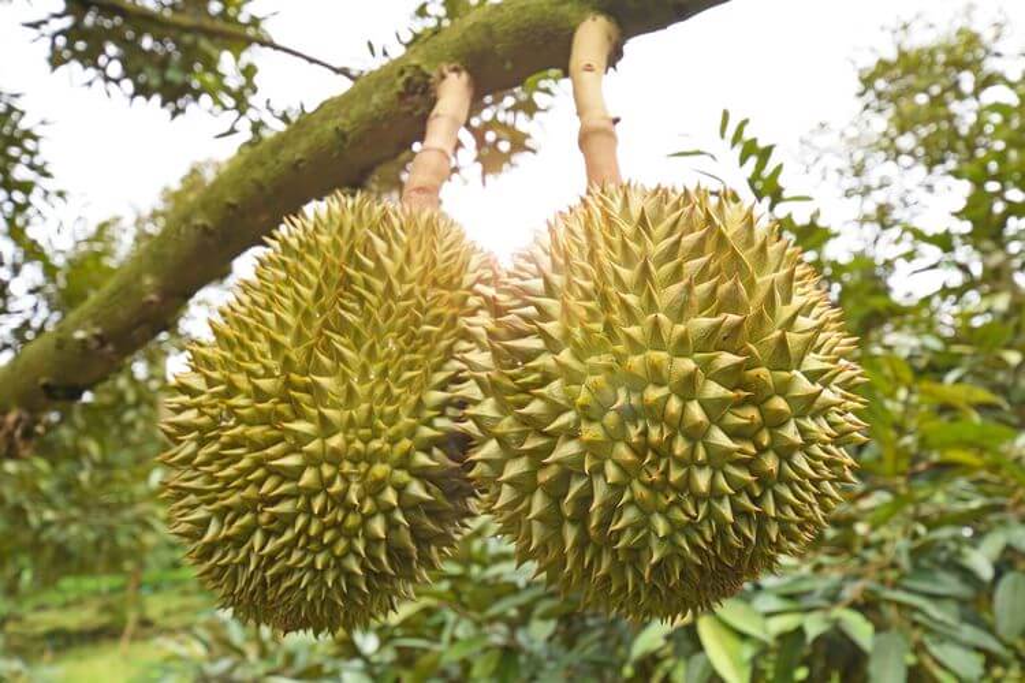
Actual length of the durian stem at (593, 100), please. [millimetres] 99mm end to end.
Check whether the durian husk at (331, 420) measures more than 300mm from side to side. no
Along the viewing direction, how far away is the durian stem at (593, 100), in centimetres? The durian stem at (593, 100) sits about 71.7cm away.
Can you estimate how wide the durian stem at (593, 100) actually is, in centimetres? About 1.9cm, judging by the image.
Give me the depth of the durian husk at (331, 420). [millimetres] 679mm from the camera.
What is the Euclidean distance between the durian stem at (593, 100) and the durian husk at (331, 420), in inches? Best guess: 9.5in.
